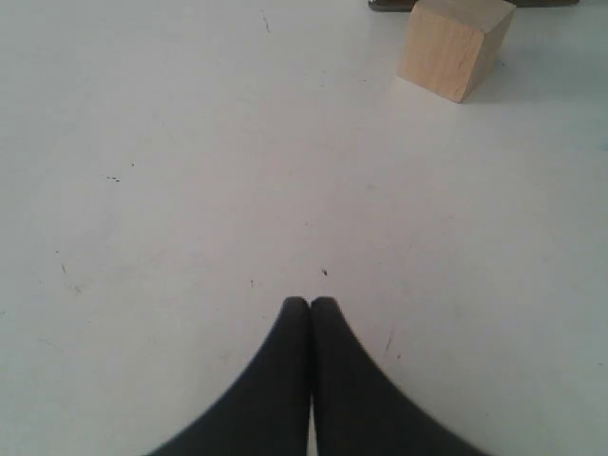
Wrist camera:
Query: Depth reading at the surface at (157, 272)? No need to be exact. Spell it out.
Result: twenty-eight centimetres
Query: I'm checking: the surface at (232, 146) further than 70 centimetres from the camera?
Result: no
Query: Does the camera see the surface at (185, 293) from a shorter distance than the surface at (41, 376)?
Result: no
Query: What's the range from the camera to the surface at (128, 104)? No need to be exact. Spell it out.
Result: thirty-nine centimetres
